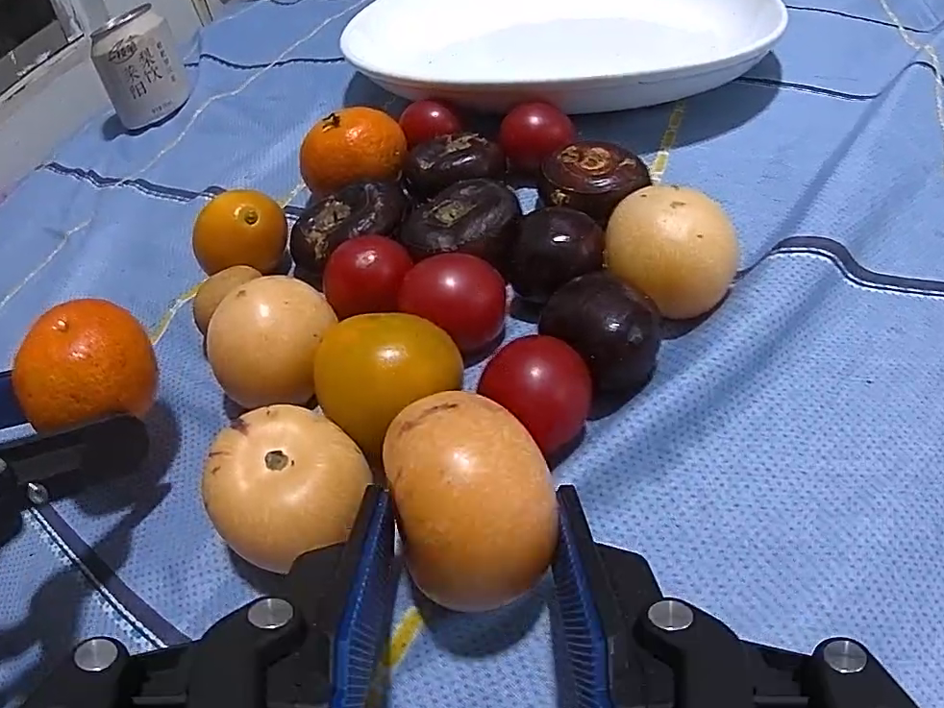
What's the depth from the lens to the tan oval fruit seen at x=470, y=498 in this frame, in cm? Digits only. 10.2
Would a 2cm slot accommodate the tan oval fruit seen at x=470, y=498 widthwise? Nope
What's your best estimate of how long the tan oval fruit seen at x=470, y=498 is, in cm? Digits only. 4.3
